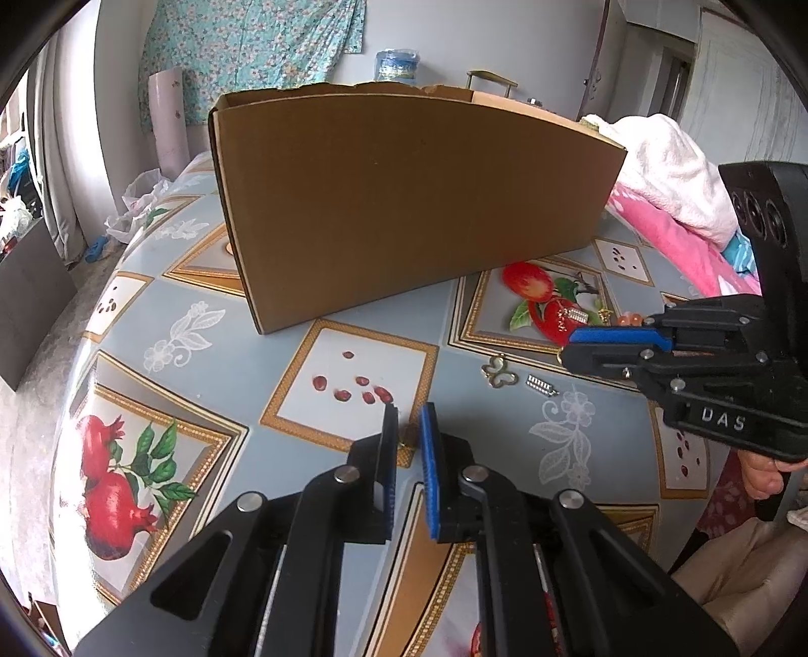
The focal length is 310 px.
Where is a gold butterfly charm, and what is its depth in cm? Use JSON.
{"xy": [498, 375], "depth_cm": 14.6}
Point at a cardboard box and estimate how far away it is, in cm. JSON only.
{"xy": [357, 194], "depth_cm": 11.4}
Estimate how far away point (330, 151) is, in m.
0.094
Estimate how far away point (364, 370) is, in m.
0.141
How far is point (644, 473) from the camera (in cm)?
11.3
